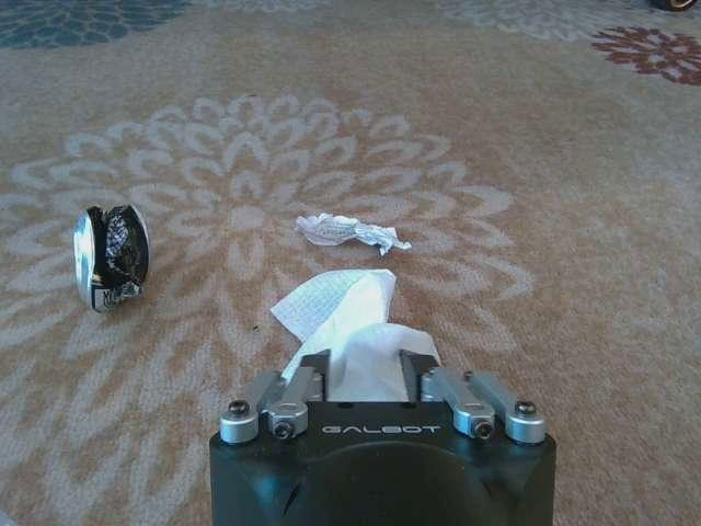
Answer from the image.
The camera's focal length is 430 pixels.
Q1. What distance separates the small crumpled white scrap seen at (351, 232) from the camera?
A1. 33.3 cm

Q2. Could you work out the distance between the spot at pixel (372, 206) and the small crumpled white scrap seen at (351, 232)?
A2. 5.2 cm

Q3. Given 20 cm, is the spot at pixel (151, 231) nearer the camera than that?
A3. no

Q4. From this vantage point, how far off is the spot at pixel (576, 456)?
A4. 23.3 cm

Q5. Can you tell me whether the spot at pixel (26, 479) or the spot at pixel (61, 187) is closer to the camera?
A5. the spot at pixel (26, 479)

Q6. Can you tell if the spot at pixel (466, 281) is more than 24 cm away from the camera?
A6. yes

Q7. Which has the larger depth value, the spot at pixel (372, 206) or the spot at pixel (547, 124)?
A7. the spot at pixel (547, 124)

